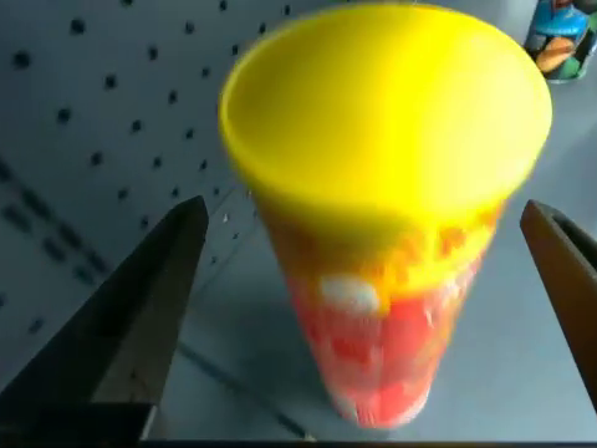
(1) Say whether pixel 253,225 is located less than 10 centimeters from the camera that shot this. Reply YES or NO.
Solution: NO.
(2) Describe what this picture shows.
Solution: A blurry close-up from between two dark gripper jaws shows a red and yellow cylindrical container with a yellow top on a grey surface beside a perforated panel, with part of a colorful item in the top right corner.
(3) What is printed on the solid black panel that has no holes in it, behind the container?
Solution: The panel is grey and has holes.
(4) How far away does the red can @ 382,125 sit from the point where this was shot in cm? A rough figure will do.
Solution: 8 centimeters, roughly.
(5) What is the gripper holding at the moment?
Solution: Nothing; its jaws look open.
